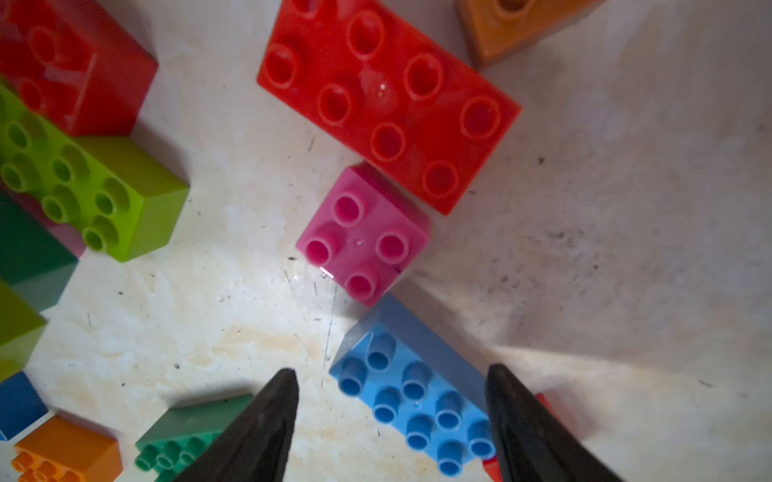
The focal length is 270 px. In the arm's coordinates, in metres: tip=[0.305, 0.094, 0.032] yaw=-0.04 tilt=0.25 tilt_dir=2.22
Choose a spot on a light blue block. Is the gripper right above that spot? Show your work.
Light blue block: pixel (413, 400)
Where the gripper would land: (391, 382)
Offset right in the picture ≈ 0.008 m
Offset up in the picture ≈ -0.002 m
Picture right, in the arm's axes = (cos(yaw), sin(yaw)) = (cos(-0.04), sin(-0.04)) = (0.999, -0.040)
Picture up, in the arm's axes = (-sin(yaw), cos(yaw)) = (0.040, 0.999)
Move = offset right * picture right + offset up * picture up = 0.008 * (0.999, -0.040) + (-0.002) * (0.040, 0.999) = (0.008, -0.002) m
Goal = tip + move = (0.305, 0.094) + (0.008, -0.002) = (0.313, 0.092) m
Length of the move = sqrt(0.008^2 + (-0.002)^2) = 0.008 m
Lined up (within 0.02 m)? 0.008 < 0.02, so yes
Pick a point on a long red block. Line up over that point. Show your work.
Long red block: pixel (388, 96)
Where the gripper would land: (391, 382)
Offset right in the picture ≈ -0.001 m
Offset up in the picture ≈ 0.088 m
Picture right, in the arm's axes = (cos(yaw), sin(yaw)) = (cos(-0.04), sin(-0.04)) = (0.999, -0.040)
Picture up, in the arm's axes = (-sin(yaw), cos(yaw)) = (0.040, 0.999)
Move = offset right * picture right + offset up * picture up = -0.001 * (0.999, -0.040) + 0.088 * (0.040, 0.999) = (0.003, 0.088) m
Goal = tip + move = (0.305, 0.094) + (0.003, 0.088) = (0.308, 0.182) m
Length of the move = sqrt(0.003^2 + 0.088^2) = 0.088 m
Already lined up (within 0.02 m)? 0.088 >= 0.02, so no
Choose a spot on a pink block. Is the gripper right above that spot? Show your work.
Pink block: pixel (363, 233)
Where the gripper would land: (391, 382)
Offset right in the picture ≈ -0.008 m
Offset up in the picture ≈ 0.053 m
Picture right, in the arm's axes = (cos(yaw), sin(yaw)) = (cos(-0.04), sin(-0.04)) = (0.999, -0.040)
Picture up, in the arm's axes = (-sin(yaw), cos(yaw)) = (0.040, 0.999)
Move = offset right * picture right + offset up * picture up = -0.008 * (0.999, -0.040) + 0.053 * (0.040, 0.999) = (-0.006, 0.053) m
Goal = tip + move = (0.305, 0.094) + (-0.006, 0.053) = (0.299, 0.147) m
Length of the move = sqrt((-0.006)^2 + 0.053^2) = 0.053 m
Lined up (within 0.02 m)? 0.053 >= 0.02, so no
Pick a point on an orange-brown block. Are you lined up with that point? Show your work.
Orange-brown block: pixel (514, 25)
Where the gripper would land: (391, 382)
Offset right in the picture ≈ 0.028 m
Offset up in the picture ≈ 0.101 m
Picture right, in the arm's axes = (cos(yaw), sin(yaw)) = (cos(-0.04), sin(-0.04)) = (0.999, -0.040)
Picture up, in the arm's axes = (-sin(yaw), cos(yaw)) = (0.040, 0.999)
Move = offset right * picture right + offset up * picture up = 0.028 * (0.999, -0.040) + 0.101 * (0.040, 0.999) = (0.032, 0.100) m
Goal = tip + move = (0.305, 0.094) + (0.032, 0.100) = (0.337, 0.194) m
Length of the move = sqrt(0.032^2 + 0.100^2) = 0.105 m
Lined up (within 0.02 m)? 0.105 >= 0.02, so no
